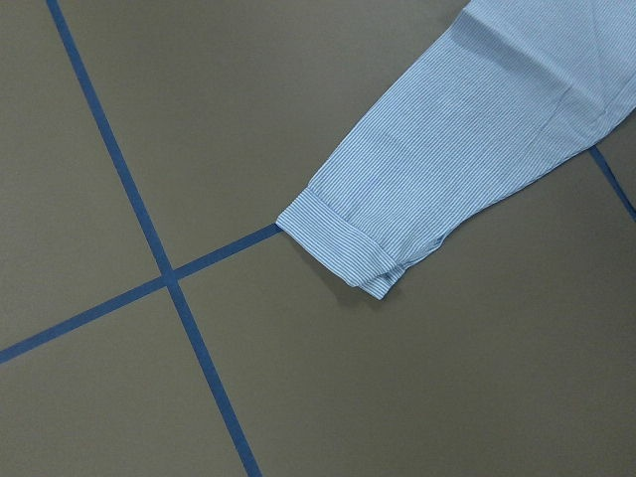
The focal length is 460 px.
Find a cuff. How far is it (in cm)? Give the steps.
Pixel: (339, 245)
Opposite edges: (289, 205), (390, 287)
Span in pixels = √((390 − 289)² + (287 − 205)²) = 130 px
True span ≈ 11.3 cm
Depth = focal length × true span / span in pixels = 460 × 11.3 / 130 = 40.0 cm
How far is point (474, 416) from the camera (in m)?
0.38
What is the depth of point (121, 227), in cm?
40.6
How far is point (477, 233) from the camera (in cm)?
41.4
